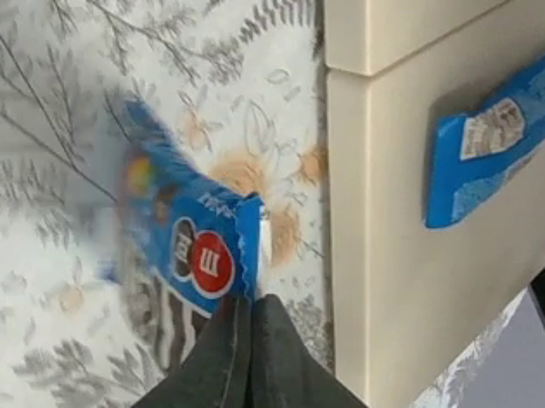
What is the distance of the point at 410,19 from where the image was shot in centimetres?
31.2

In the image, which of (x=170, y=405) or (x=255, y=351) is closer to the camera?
(x=170, y=405)

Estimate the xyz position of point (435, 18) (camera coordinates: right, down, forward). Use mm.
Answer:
(70, -80, 327)

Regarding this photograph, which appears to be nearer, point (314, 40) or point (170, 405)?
point (170, 405)

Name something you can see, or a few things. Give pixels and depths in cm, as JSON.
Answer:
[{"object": "blue glossy candy packet", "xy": [187, 256], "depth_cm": 16.2}]

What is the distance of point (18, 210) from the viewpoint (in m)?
0.237

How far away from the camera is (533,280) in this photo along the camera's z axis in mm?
554

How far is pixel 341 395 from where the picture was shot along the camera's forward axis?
9.1 cm

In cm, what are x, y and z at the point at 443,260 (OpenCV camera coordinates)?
(9.5, 3.1, 41.8)

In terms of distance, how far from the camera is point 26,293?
25.1 cm

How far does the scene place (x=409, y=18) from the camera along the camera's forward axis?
12.26 inches

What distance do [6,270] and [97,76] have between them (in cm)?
7.0

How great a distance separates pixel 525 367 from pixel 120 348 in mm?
421

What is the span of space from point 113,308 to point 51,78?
0.095 metres

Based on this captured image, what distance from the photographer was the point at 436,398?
56.0cm

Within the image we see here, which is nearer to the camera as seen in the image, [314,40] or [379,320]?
[314,40]

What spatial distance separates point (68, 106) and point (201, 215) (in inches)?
3.96

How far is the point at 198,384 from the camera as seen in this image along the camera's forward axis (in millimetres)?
94
